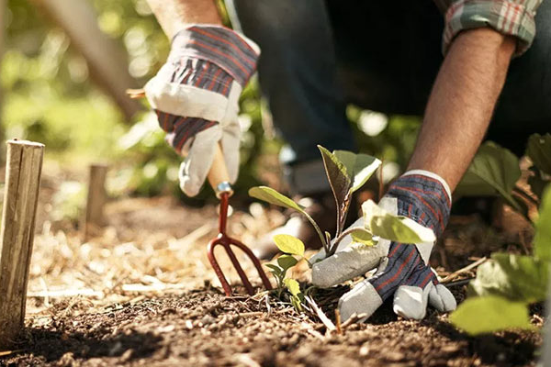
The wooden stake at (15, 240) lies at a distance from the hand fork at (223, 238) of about 26.5cm.
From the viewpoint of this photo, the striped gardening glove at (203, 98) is 117.7cm away.
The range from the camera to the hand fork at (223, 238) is 116.4cm.
